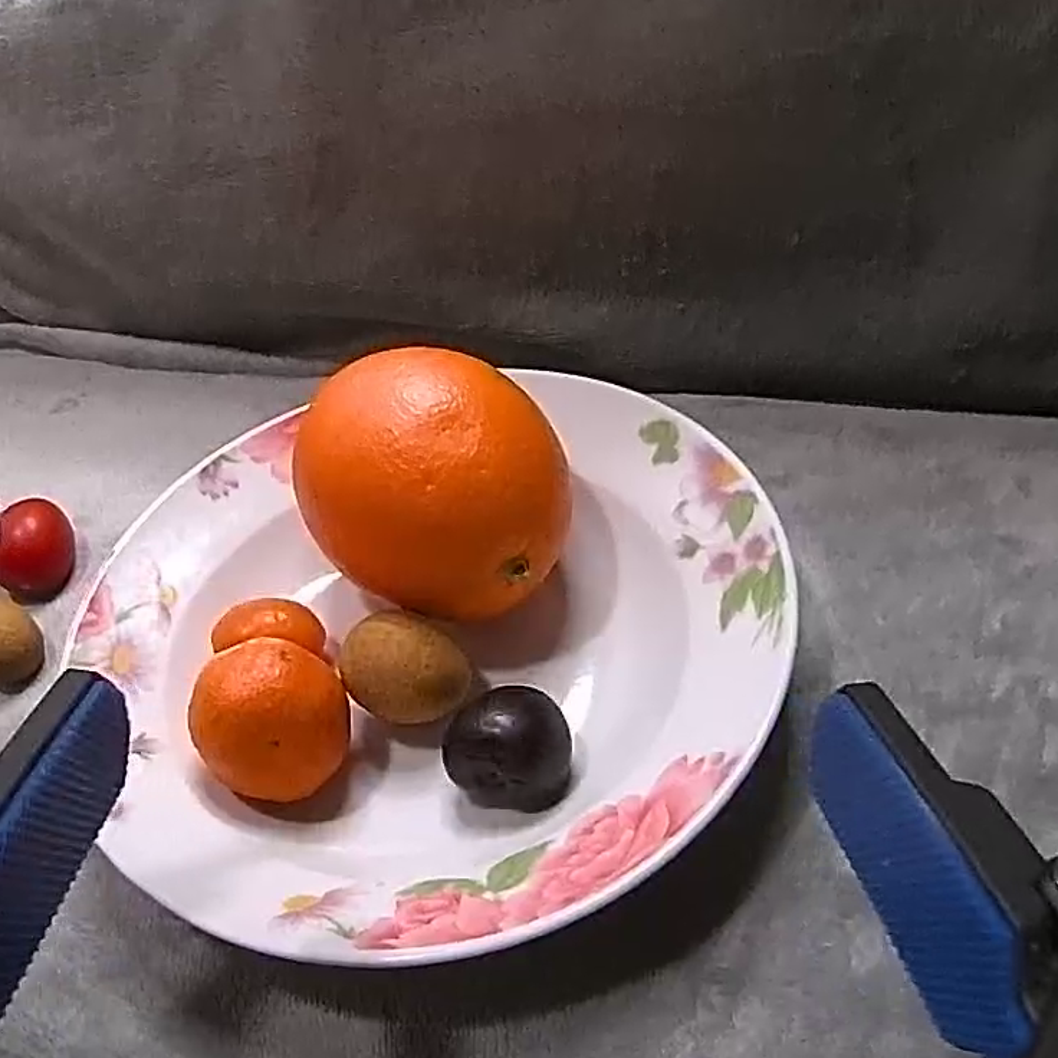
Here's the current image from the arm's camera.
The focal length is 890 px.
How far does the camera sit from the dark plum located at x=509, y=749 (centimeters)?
Depth: 17.6 centimeters.
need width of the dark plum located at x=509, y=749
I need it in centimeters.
Looks like 2.8 centimeters.
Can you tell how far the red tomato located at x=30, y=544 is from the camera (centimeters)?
About 26.6 centimeters.
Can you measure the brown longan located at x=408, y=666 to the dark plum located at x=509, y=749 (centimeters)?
About 3.1 centimeters, straight-line.
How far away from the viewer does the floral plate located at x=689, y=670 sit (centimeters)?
About 18.7 centimeters from the camera.
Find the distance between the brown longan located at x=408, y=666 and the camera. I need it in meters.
It's about 0.194 meters away.
